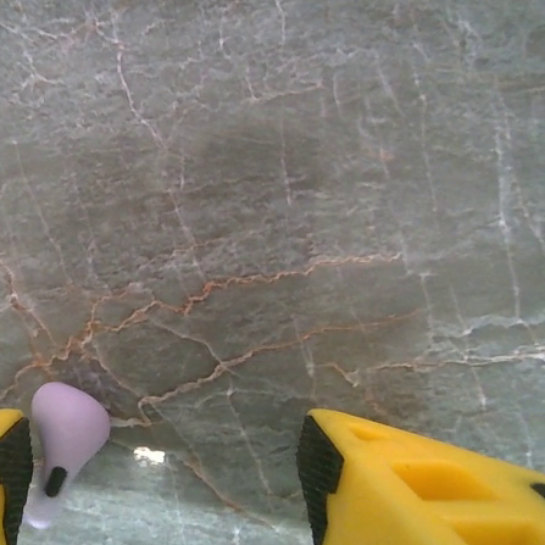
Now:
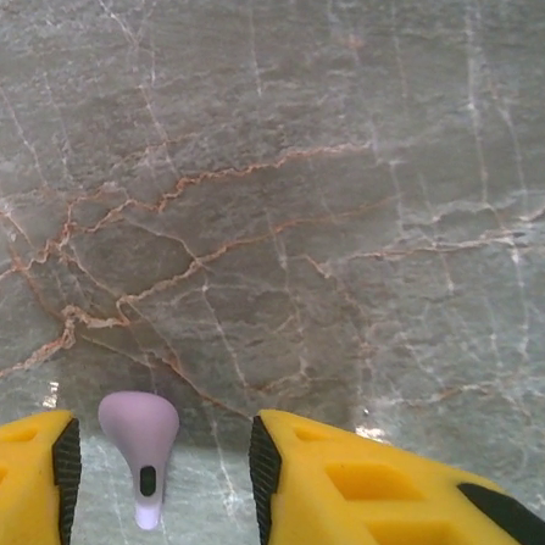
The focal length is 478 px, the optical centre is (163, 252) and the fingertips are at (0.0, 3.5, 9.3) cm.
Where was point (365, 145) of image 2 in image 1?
[394, 257]
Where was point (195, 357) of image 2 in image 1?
[218, 462]
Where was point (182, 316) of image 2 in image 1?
[205, 419]
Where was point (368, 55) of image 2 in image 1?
[398, 169]
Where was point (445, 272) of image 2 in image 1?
[477, 386]
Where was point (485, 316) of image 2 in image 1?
[520, 432]
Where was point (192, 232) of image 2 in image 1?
[217, 335]
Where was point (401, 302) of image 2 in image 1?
[432, 415]
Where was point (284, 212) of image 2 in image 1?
[312, 320]
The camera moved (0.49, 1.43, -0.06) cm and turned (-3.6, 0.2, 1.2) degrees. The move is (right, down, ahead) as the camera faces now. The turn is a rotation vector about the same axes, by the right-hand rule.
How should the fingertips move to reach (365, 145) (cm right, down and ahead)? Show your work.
Match in image 1: (394, 257)
Lens distortion: small
Corrected for the turn = (394, 257) rotated by (3.6, -0.2, -1.2) degrees = (392, 222)
Shift in y = 222 - 145 = 77 px
Pixels from centre = 222 - 252 = -30 px
Depth = (focal length * move down - pixels from centre * move ahead) / shift = (478 * 1.43 - (-30) * (-0.06)) / 77 = (683.54 - 1.8) / 77 = 681.74 / 77 = 8.9 cm
Right of the camera = (x - centre x) * depth / focal length = (365 - 163) * 8.9 / 478 = 3.8 cm
Down from the camera = (y - centre y) * depth / focal length = (145 - 252) * 8.9 / 478 = -2.0 cm
From the fingertips = (right, down, depth) - fingertips = (3.8, -2.0, 8.9) - (0.0, 3.5, 9.3) = (3.8, -5.5, -0.4) cm
Between the fingers? no
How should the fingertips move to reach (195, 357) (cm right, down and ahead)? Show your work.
Match in image 1: (218, 462)
Lens distortion: small
Corrected for the turn = (218, 462) rotated by (3.6, -0.2, -1.2) degrees = (219, 426)
Shift in y = 426 - 357 = 69 px
Pixels from centre = 426 - 252 = 174 px
Depth = (focal length * move down - pixels from centre * move ahead) / shift = (478 * 1.43 - 174 * (-0.06)) / 69 = (683.54 - (-10.44)) / 69 = 693.98 / 69 = 10.1 cm
Right of the camera = (x - centre x) * depth / focal length = (195 - 163) * 10.1 / 478 = 0.7 cm
Down from the camera = (y - centre y) * depth / focal length = (357 - 252) * 10.1 / 478 = 2.2 cm
From the fingertips = (right, down, depth) - fingertips = (0.7, 2.2, 10.1) - (0.0, 3.5, 9.3) = (0.7, -1.3, 0.8) cm
Between the fingers? maybe
